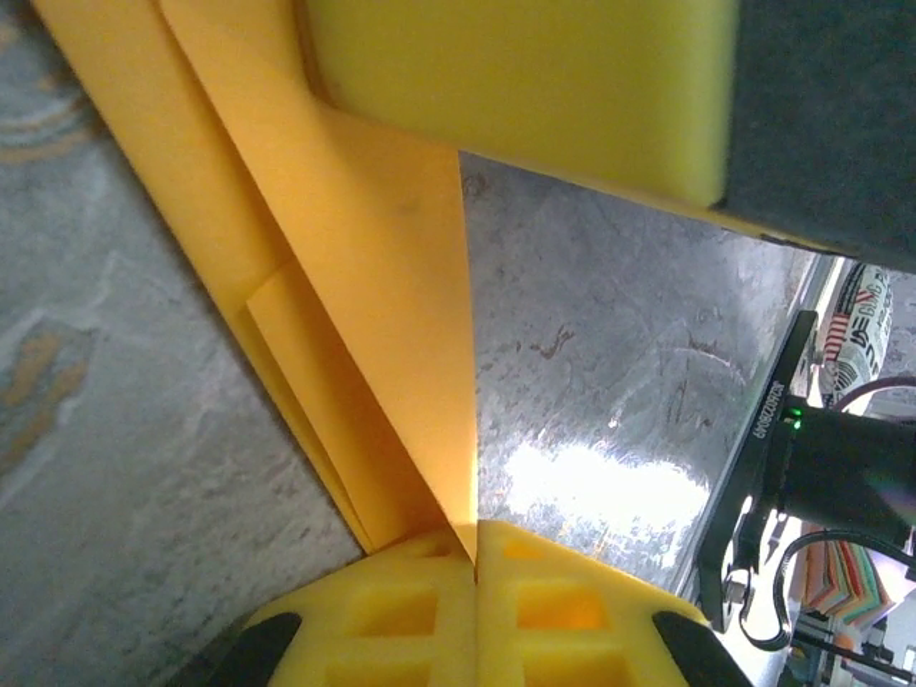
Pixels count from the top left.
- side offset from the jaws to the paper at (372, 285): Left by 13 mm
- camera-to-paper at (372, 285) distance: 73 mm
